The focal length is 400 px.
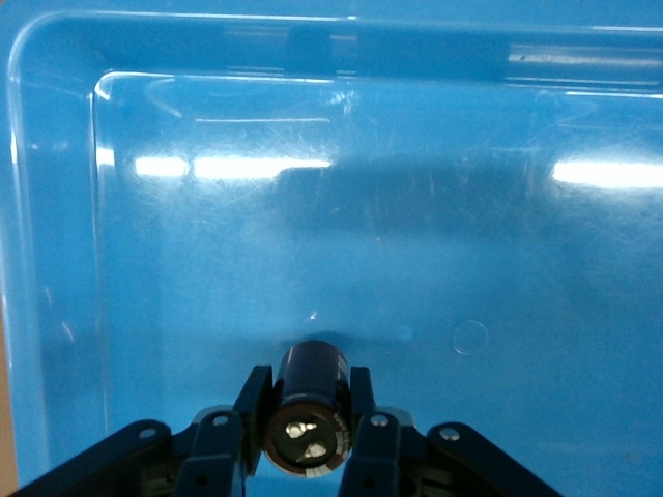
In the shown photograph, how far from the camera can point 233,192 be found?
0.580 ft

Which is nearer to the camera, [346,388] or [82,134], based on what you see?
[346,388]

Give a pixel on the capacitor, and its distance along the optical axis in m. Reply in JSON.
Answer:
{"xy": [310, 375], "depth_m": 0.143}

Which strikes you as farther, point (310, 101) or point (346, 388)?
point (310, 101)

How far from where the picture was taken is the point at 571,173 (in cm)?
16.8

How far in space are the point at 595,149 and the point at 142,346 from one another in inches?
8.67

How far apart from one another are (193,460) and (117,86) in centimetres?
15.5

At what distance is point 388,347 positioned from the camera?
7.28 inches

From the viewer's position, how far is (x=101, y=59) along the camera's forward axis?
0.16m

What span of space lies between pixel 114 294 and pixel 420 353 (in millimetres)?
145

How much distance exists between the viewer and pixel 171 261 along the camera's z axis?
18.3 cm

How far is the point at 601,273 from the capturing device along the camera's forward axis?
0.17 meters

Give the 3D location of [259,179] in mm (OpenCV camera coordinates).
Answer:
(-33, -32, 175)

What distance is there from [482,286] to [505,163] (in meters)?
0.05

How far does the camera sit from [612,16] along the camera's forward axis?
133mm

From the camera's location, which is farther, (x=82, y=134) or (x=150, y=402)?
(x=150, y=402)

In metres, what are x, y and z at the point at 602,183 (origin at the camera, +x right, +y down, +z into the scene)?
(0.113, -0.029, 0.168)

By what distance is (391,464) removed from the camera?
92mm
